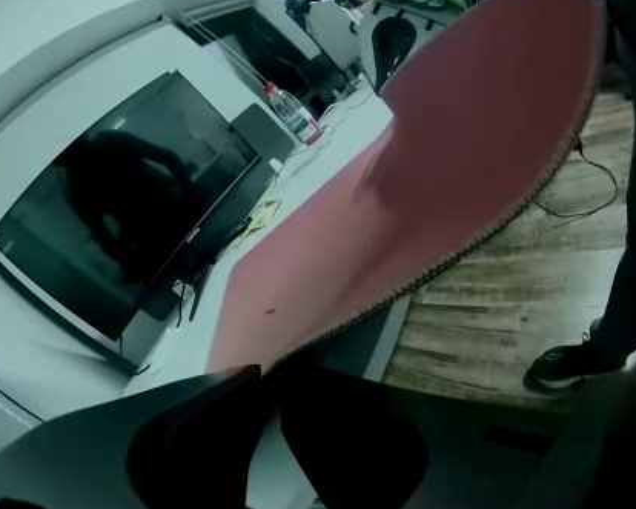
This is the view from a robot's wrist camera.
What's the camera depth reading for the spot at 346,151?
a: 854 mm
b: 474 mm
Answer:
b
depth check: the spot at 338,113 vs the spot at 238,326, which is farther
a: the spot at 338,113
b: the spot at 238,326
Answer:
a
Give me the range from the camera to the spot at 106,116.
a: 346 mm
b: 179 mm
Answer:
a
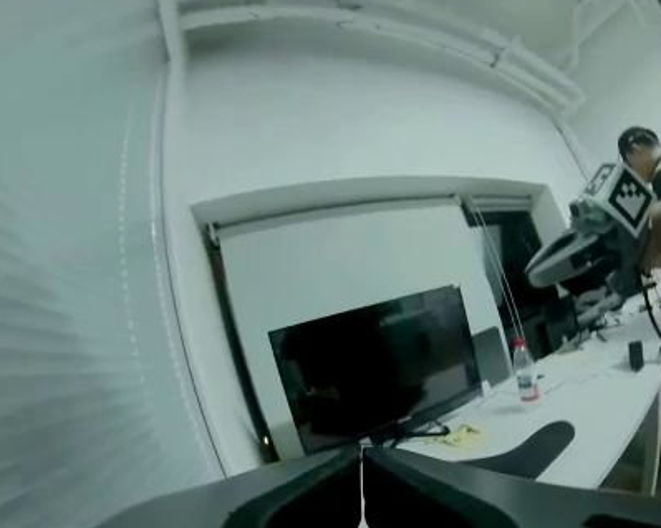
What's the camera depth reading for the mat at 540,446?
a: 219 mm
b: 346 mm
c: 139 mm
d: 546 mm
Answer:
b
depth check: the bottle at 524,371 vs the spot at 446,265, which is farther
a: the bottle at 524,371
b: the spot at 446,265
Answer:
b
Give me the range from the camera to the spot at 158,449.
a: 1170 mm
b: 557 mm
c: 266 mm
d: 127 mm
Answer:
c
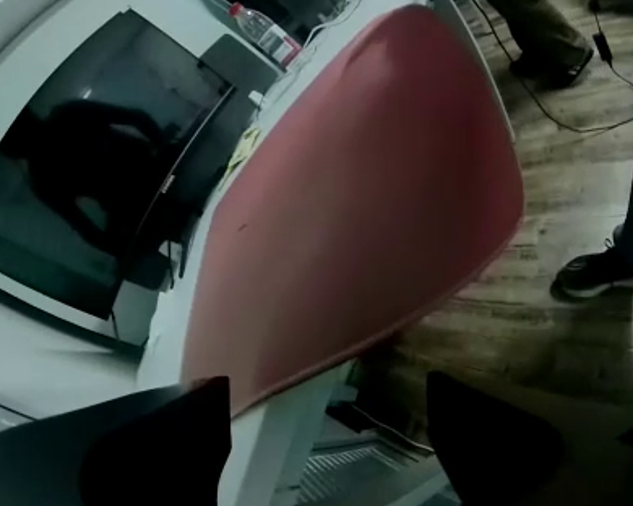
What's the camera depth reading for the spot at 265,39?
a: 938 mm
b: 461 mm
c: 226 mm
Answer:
b
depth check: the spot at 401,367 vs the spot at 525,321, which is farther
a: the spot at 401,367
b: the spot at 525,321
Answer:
a
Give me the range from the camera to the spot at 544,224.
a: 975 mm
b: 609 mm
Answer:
b
